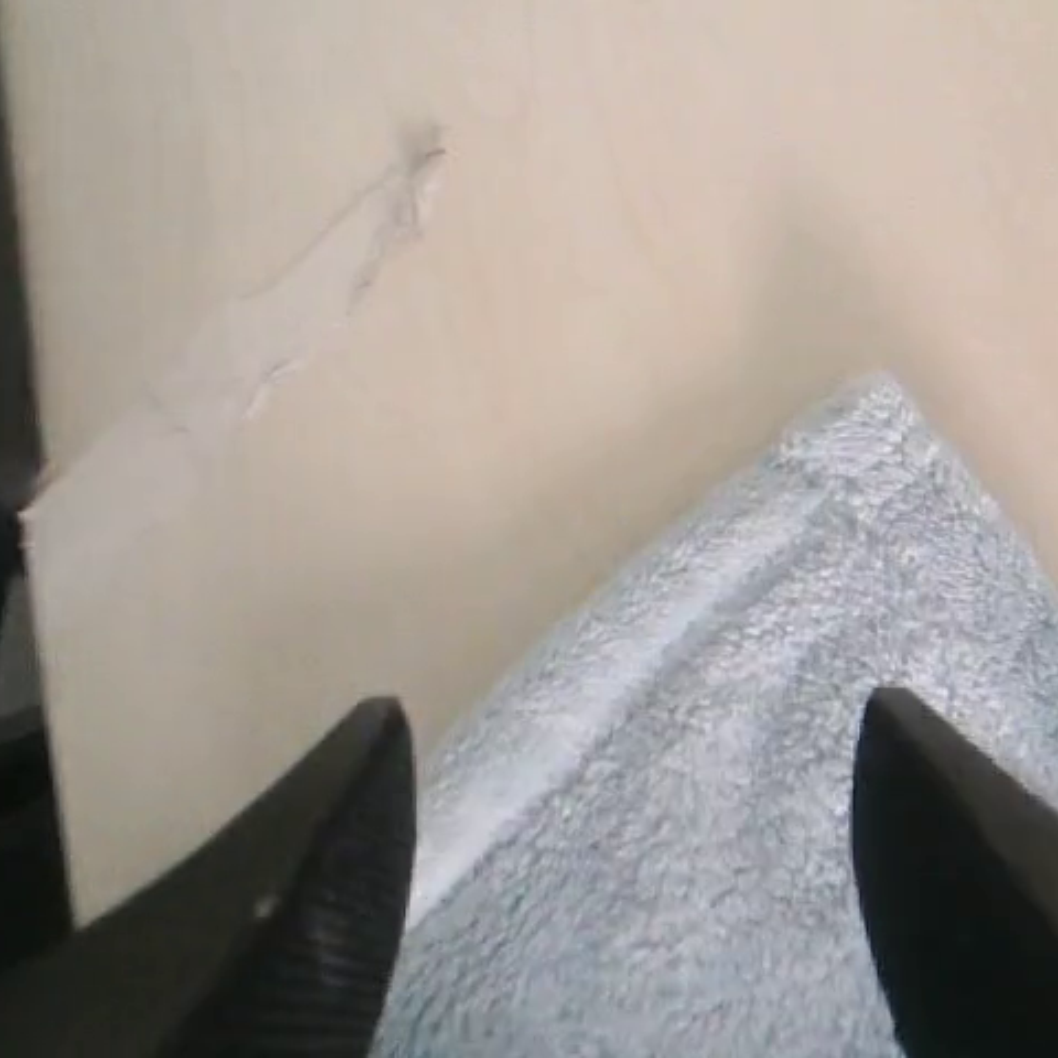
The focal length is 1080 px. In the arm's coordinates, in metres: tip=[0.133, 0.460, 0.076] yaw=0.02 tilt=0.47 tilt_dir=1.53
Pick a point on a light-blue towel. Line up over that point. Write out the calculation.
Light-blue towel: at (816, 728)
Spot straight below the gripper: (613, 719)
Gap right in the image ≈ 0.033 m
Gap up in the image ≈ -0.001 m
Image right, in the arm's axes = (cos(yaw), sin(yaw)) = (cos(0.02), sin(0.02)) = (1.000, 0.020)
Image up, in the arm's axes = (-sin(yaw), cos(yaw)) = (-0.020, 1.000)
Move = gap right × image right + gap up × image up = 0.033 × (1.000, 0.020) + (-0.001) × (-0.020, 1.000) = (0.033, 0.000) m
Target = tip + move = (0.133, 0.460) + (0.033, 0.000) = (0.166, 0.460) m
Distance to move = √(0.033² + 0.000²) = 0.033 m
Lined up before moving (within 0.02 m)? 0.033 ≥ 0.02, so no
